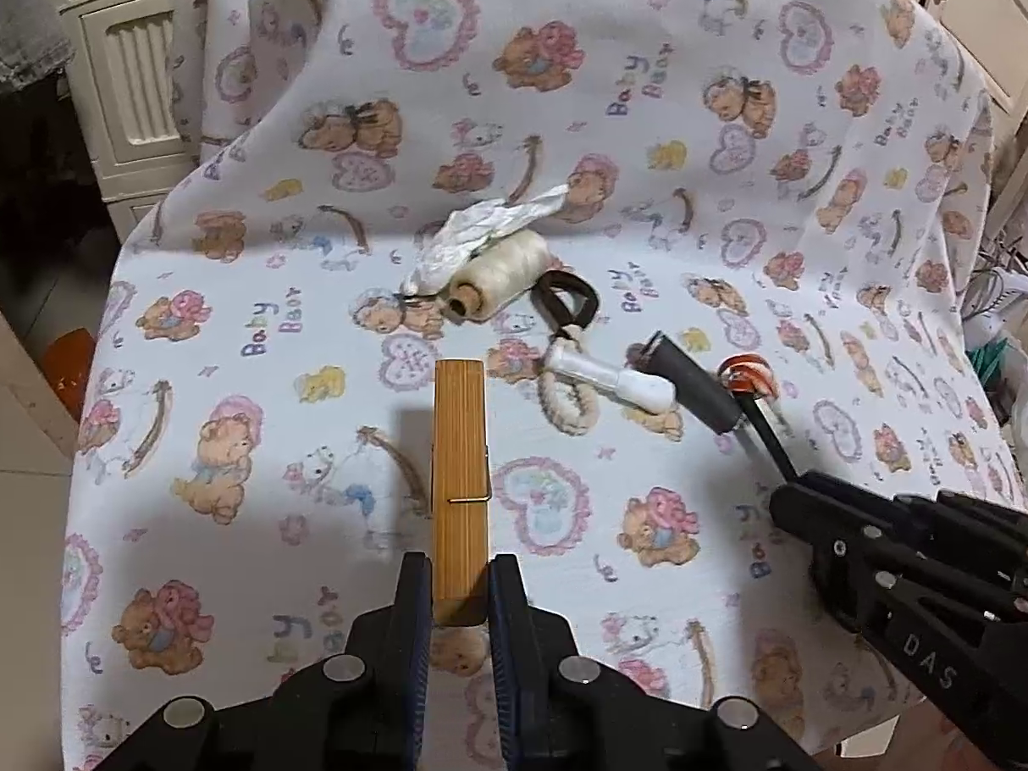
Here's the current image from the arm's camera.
If you cut the picture in two and binned the half with the part of the teddy-print cloth near 768,141, which half, right or left, did you bin? right
Which side edge of the frame is the teddy-print cloth near 768,141 closest to: right or left? right
